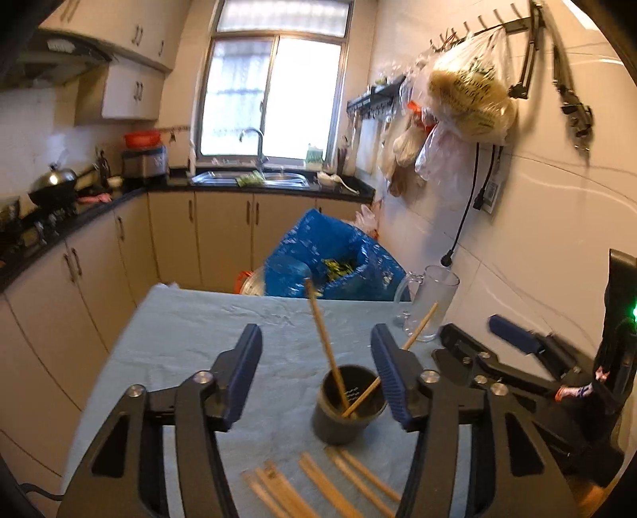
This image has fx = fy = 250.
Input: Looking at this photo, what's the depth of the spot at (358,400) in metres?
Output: Approx. 0.26 m
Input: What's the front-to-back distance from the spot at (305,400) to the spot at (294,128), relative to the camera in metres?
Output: Approx. 1.41 m
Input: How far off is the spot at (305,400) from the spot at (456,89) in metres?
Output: Approx. 0.68 m
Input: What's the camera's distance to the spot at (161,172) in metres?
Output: Approx. 1.26 m
